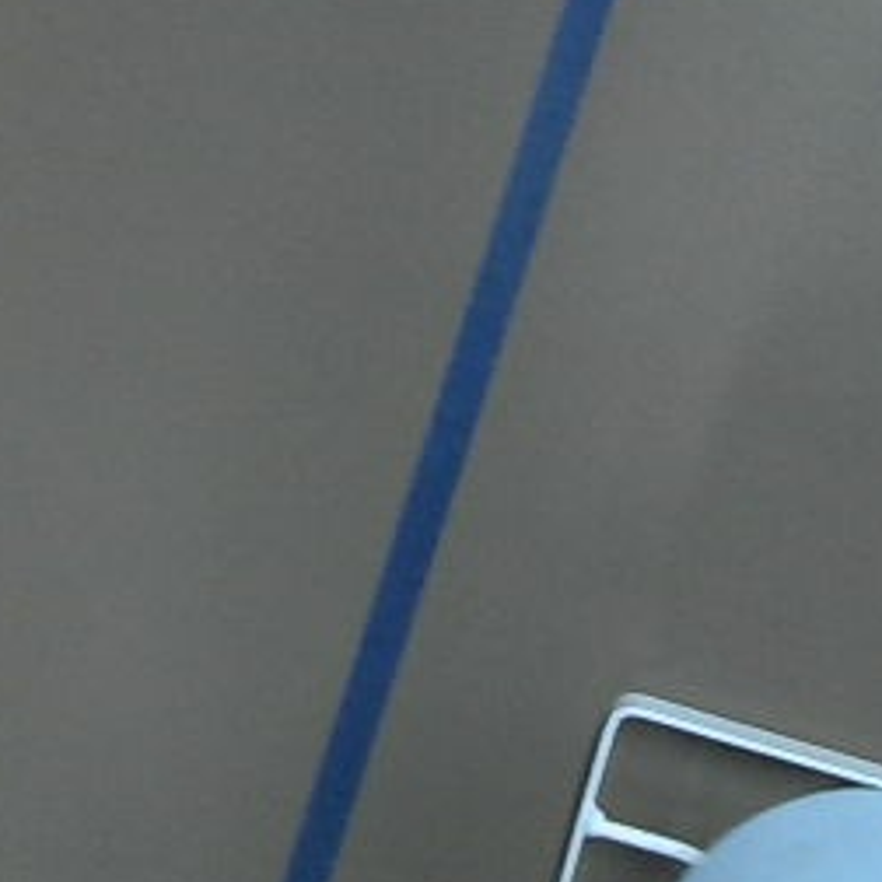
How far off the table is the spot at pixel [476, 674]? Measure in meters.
about 0.000 metres
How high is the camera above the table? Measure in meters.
about 0.350 metres
